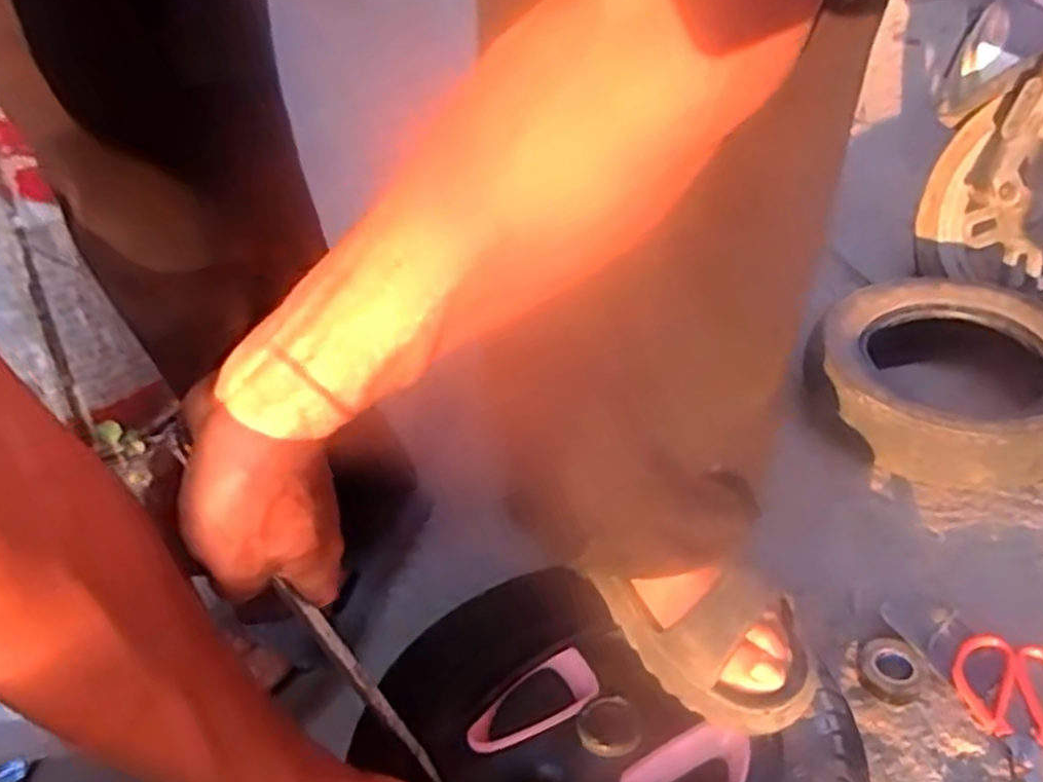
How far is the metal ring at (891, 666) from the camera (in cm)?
69.2
